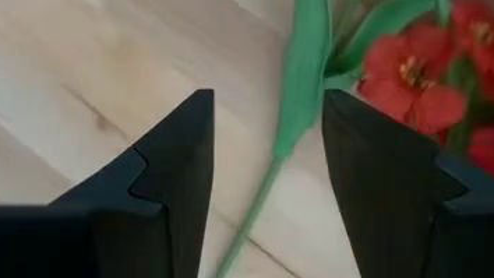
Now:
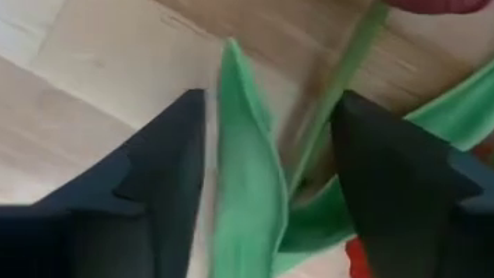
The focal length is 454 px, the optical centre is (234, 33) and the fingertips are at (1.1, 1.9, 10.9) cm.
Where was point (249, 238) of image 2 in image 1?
[307, 64]
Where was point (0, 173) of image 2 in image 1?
[164, 32]
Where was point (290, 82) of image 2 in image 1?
out of view
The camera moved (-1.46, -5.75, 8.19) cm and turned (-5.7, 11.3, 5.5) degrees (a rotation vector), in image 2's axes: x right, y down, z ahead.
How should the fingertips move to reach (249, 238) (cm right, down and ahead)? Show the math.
In image 1: (307, 64)
Lens distortion: small
Without the rotation = (307, 64) rotated by (5.7, -11.3, -5.5) degrees = (217, 16)
Parallax in y = 16 - 238 = -222 px
Pixels from centre = 16 - 33 = -17 px
Depth = (focal length * move down - pixels from centre * move ahead) / parallax = (454 * (-5.75) - (-17) * 8.19) / (-222) = (-2610.5 - (-139.23)) / (-222) = -2471.27 / (-222) = 11.1 cm
Right of the camera = (x - centre x) * depth / focal length = (249 - 234) * 11.1 / 454 = 0.4 cm
Down from the camera = (y - centre y) * depth / focal length = (238 - 33) * 11.1 / 454 = 5.0 cm
From the fingertips = (right, down, depth) - fingertips = (0.4, 5.0, 11.1) - (1.1, 1.9, 10.9) = (-0.7, 3.1, 0.2) cm
Between the fingers? no
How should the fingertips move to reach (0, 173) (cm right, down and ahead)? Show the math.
In image 1: (164, 32)
Lens distortion: small
Without the rotation = (164, 32) rotated by (5.7, -11.3, -5.5) degrees = (66, -3)
Parallax in y = -3 - 173 = -176 px
Pixels from centre = -3 - 33 = -36 px
Depth = (focal length * move down - pixels from centre * move ahead) / parallax = (454 * (-5.75) - (-36) * 8.19) / (-176) = (-2610.5 - (-294.84)) / (-176) = -2315.66 / (-176) = 13.2 cm
Right of the camera = (x - centre x) * depth / focal length = (0 - 234) * 13.2 / 454 = -6.8 cm
Down from the camera = (y - centre y) * depth / focal length = (173 - 33) * 13.2 / 454 = 4.1 cm
From the fingertips = (right, down, depth) - fingertips = (-6.8, 4.1, 13.2) - (1.1, 1.9, 10.9) = (-7.9, 2.2, 2.3) cm
Between the fingers? no
